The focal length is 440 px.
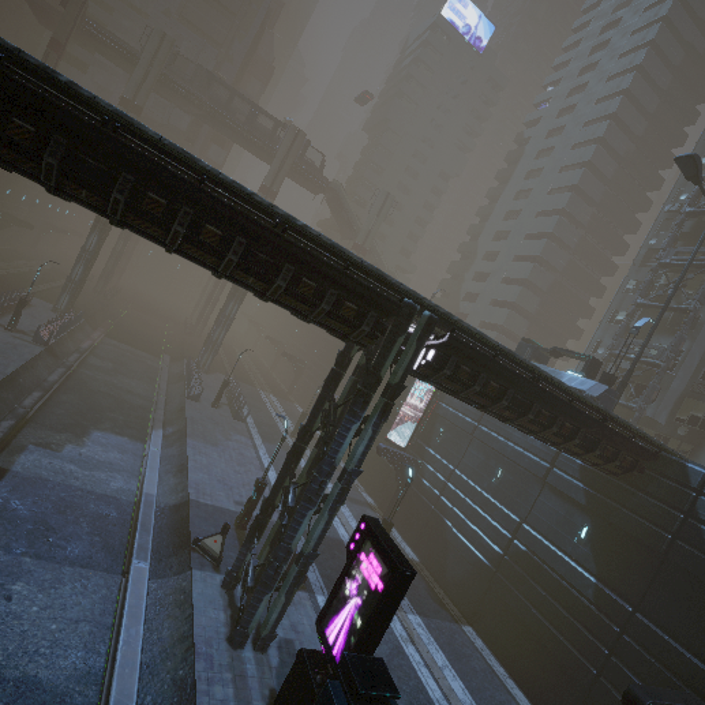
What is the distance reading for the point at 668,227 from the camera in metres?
38.5

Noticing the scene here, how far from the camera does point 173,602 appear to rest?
1486 cm

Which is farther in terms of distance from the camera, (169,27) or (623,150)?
(169,27)

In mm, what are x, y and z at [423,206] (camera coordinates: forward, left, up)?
(78192, -12610, 25889)

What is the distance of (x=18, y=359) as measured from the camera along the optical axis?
2621 centimetres

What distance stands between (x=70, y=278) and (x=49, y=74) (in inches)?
1461

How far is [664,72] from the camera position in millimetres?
51348

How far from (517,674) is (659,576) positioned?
25.5 ft

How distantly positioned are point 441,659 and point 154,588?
12.0m

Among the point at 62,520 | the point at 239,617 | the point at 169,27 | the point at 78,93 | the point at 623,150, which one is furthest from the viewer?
the point at 169,27

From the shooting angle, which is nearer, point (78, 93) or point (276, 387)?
point (78, 93)

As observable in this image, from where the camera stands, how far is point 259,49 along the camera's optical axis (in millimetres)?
76175

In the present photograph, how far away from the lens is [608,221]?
54.8 meters

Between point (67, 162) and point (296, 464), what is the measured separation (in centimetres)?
1109

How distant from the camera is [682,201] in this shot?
38307 mm

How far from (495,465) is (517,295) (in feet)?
100

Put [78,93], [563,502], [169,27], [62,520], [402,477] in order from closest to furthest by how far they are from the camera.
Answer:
[78,93] < [62,520] < [563,502] < [402,477] < [169,27]

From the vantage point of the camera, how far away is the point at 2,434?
18.8 m

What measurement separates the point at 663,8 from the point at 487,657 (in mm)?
67674

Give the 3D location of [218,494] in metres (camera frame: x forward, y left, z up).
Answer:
(22.38, 6.91, -7.35)

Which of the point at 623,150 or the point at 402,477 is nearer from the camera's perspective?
the point at 402,477

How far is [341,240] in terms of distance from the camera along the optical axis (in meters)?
65.9

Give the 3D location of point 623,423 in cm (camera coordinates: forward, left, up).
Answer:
(1667, -1034, -272)
